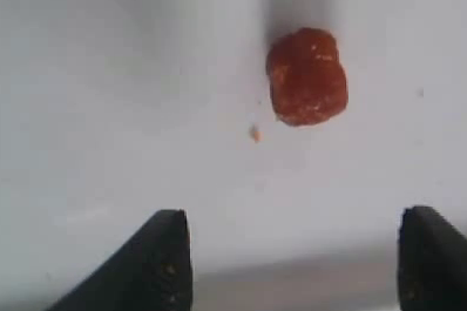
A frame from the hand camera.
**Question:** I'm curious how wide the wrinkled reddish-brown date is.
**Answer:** Maybe 18mm.

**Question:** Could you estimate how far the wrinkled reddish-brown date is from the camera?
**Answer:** That's 139mm.

